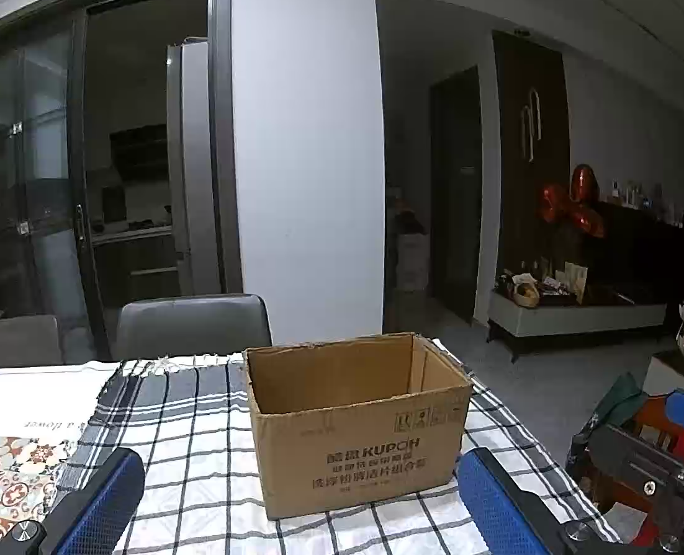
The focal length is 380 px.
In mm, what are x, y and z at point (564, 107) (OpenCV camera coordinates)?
(1726, -1379, 2386)

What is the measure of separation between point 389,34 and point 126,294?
11.414ft

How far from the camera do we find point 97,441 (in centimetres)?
46.6

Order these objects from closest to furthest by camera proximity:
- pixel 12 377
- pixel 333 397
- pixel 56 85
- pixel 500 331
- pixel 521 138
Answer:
pixel 333 397 < pixel 12 377 < pixel 56 85 < pixel 521 138 < pixel 500 331

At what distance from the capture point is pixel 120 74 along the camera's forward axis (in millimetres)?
2900

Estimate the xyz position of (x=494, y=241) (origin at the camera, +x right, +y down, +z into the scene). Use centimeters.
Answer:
(111.9, -29.4, 265.6)

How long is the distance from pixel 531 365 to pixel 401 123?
2.651 metres

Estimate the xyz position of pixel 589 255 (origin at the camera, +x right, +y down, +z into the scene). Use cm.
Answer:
(192.8, -25.1, 253.3)

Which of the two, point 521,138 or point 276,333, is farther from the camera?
point 521,138

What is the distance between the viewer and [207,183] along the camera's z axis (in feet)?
4.969

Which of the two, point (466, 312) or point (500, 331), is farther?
point (466, 312)

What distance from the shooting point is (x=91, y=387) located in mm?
631

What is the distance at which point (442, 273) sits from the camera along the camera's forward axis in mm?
3560

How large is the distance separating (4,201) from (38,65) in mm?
702

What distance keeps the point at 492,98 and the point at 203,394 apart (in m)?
2.730

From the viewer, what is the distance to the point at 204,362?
754 millimetres

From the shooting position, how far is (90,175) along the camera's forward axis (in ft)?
10.533

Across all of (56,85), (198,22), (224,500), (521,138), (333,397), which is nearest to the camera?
(224,500)

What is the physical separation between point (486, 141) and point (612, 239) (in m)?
1.292

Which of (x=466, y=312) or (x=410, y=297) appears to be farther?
(x=410, y=297)

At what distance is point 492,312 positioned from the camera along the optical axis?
2622 millimetres

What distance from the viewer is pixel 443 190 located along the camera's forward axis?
11.229 ft

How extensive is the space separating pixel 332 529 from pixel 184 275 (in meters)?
1.609
